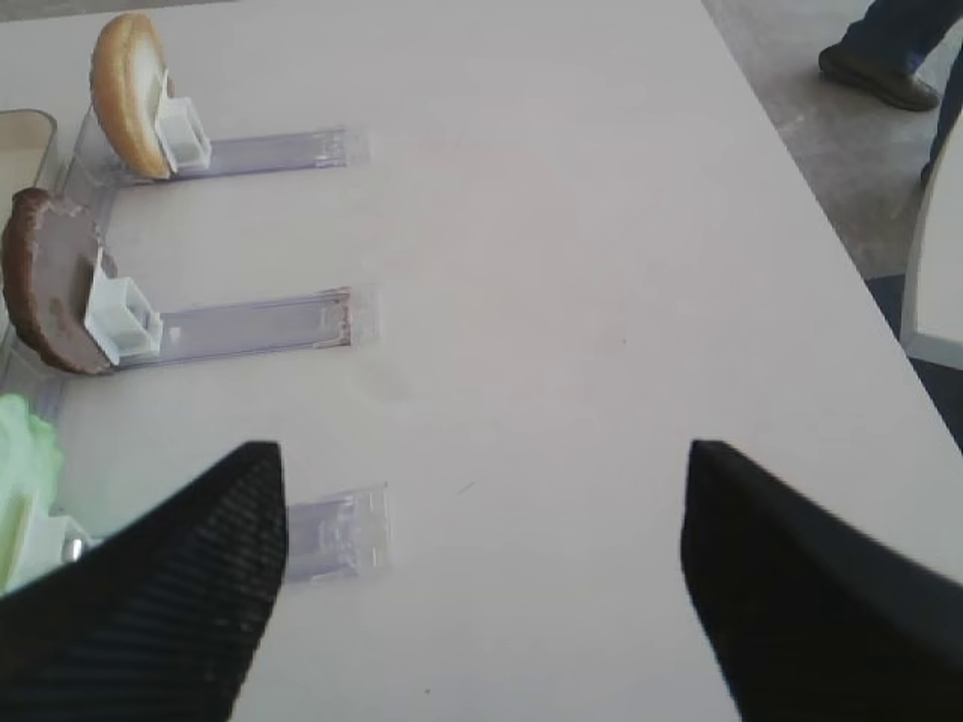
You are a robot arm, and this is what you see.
Left or right: where is the patty at (47,294) relative to the jaws?
(A) right
(B) left

(B)

Depth reading at the patty at (47,294)?
(A) 12.9 inches
(B) 7.2 inches
(C) 23.1 inches
(D) 41.2 inches

(A)

